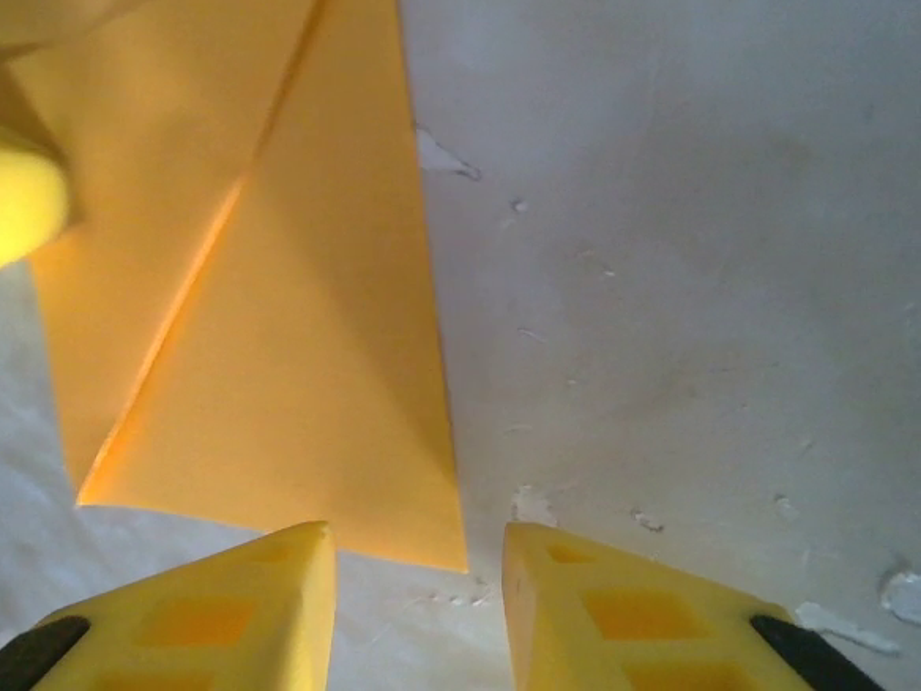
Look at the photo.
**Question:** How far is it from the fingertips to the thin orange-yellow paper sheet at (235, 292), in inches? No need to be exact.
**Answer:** It measures 2 inches.

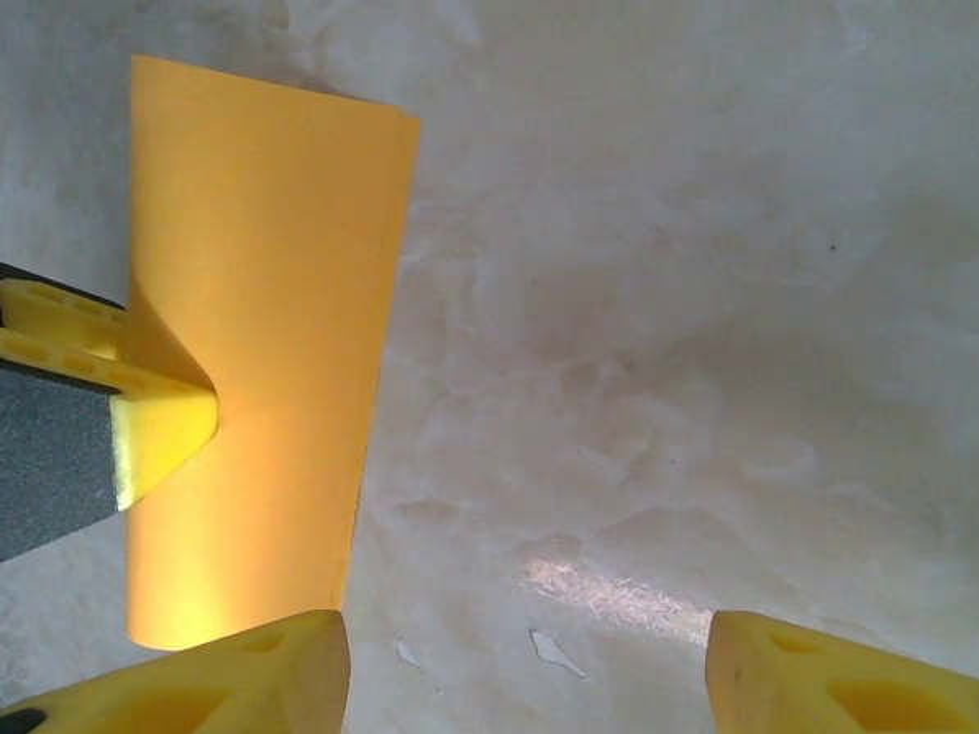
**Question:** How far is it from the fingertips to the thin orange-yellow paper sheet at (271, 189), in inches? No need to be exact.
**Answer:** It measures 6 inches.

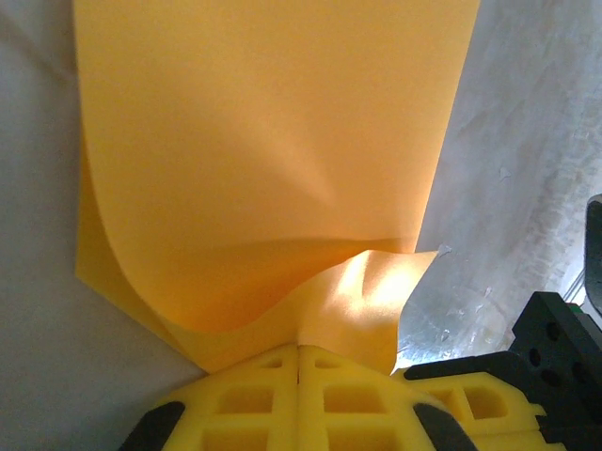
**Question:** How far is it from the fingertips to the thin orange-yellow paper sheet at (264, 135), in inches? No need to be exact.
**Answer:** It measures 2 inches.

